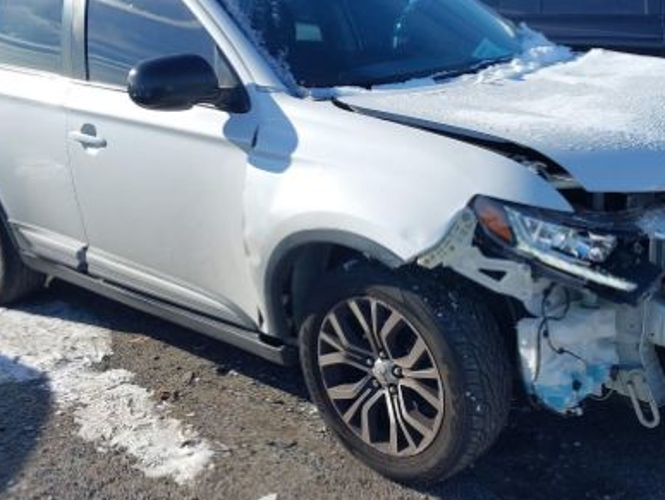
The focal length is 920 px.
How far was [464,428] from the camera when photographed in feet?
9.67

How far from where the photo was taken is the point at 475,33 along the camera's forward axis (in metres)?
4.20

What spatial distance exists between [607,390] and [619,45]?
4321 mm

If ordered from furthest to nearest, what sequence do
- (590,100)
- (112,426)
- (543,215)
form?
(112,426) > (590,100) > (543,215)

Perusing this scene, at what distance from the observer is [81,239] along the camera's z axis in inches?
172

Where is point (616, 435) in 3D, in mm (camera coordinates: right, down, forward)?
(1088, 713, 3476)

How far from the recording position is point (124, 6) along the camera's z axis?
4.02 metres

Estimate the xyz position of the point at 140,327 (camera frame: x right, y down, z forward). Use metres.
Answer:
(-1.01, 0.41, 4.93)

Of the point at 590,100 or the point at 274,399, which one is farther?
the point at 274,399

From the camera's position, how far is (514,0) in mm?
7154

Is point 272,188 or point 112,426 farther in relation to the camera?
point 112,426

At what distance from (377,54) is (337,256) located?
0.92 metres

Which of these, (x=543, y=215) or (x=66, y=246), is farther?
(x=66, y=246)

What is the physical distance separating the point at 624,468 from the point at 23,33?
11.4ft

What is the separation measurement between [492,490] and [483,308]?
0.73 m

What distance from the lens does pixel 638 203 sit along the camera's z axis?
2.76 m

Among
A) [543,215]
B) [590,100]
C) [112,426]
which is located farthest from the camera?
[112,426]

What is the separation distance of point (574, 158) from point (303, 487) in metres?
1.52

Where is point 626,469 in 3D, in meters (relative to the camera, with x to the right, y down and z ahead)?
(1.06, 0.79, 3.25)

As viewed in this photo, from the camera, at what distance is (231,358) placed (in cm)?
443

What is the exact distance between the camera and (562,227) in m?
2.66

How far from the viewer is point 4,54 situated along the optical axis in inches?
187

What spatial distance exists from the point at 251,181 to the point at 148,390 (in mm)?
1309
